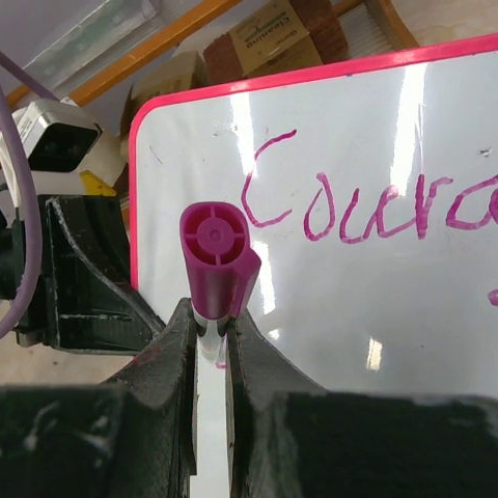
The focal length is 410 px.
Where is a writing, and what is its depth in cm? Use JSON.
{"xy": [487, 191], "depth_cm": 14.4}
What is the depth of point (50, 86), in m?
0.47
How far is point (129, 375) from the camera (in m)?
0.08
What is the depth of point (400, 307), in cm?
16.5
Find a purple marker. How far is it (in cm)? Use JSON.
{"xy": [223, 265], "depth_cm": 7.5}
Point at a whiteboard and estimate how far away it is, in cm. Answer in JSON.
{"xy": [391, 178], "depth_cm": 16.3}
